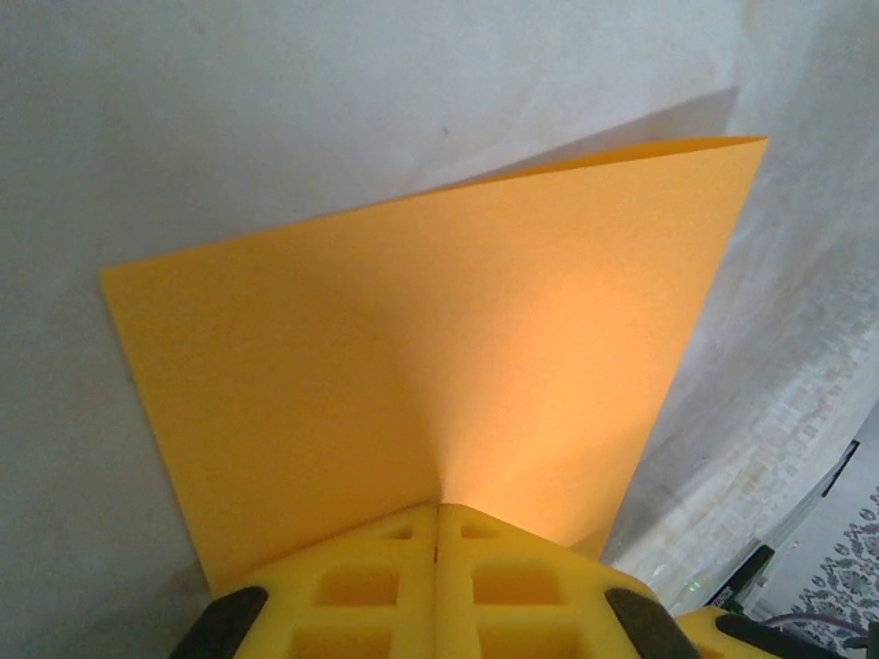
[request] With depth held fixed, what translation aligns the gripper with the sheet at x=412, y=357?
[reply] 0 cm to the left / 4 cm up
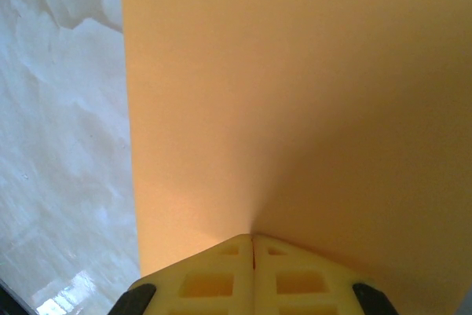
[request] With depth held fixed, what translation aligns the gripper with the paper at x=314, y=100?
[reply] 1 cm to the right / 5 cm up
